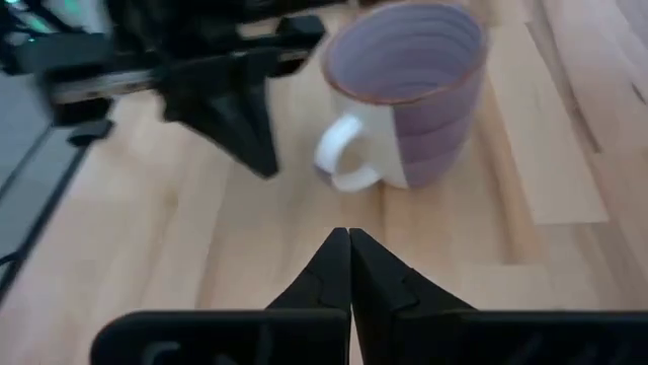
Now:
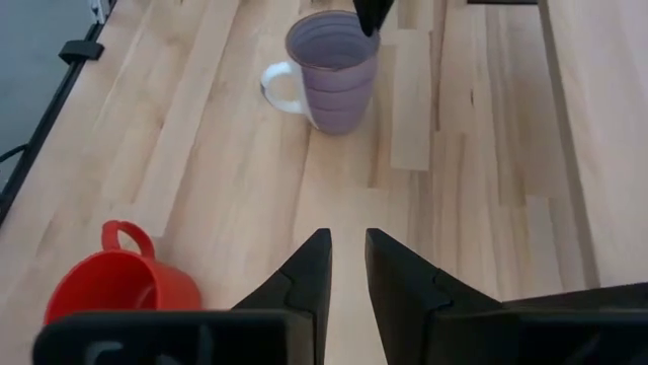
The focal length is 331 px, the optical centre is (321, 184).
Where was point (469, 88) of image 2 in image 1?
[626, 81]
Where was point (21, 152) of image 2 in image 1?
[9, 263]
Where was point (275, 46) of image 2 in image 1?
[315, 82]
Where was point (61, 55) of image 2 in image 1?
[70, 139]
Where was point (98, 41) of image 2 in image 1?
[109, 117]
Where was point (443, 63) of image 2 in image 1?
[565, 56]
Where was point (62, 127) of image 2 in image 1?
[58, 225]
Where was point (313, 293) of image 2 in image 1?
on the gripper
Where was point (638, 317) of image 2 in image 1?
on the gripper
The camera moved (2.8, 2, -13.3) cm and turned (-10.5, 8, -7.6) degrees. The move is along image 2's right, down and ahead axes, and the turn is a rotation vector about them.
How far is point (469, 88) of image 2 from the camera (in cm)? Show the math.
Same point in image 1: (626, 81)
Lens distortion: small
With the camera's turn undone = (626, 81) rotated by (10.5, -8, 7.6) degrees = (578, 64)
Disparity in x = 578 - 469 = 109 px
Pixels from centre = 578 - 321 = 257 px
Depth = (focal length × move right - pixels from centre × move ahead) / disparity = (331 × 2.8 - 257 × (-13.3)) / 109 = (926.8 - (-3418.1)) / 109 = 4344.9 / 109 = 39.9 cm
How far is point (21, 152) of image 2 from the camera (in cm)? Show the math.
Same point in image 1: (9, 263)
Lens distortion: small
With the camera's turn undone = (9, 263) rotated by (10.5, -8, 7.6) degrees = (-90, 158)
Disparity in x = -90 - 21 = -111 px
Pixels from centre = -90 - 321 = -411 px
Depth = (focal length × move right - pixels from centre × move ahead) / disparity = (331 × 2.8 - (-411) × (-13.3)) / (-111) = (926.8 - 5466.3) / (-111) = -4539.5 / (-111) = 40.9 cm
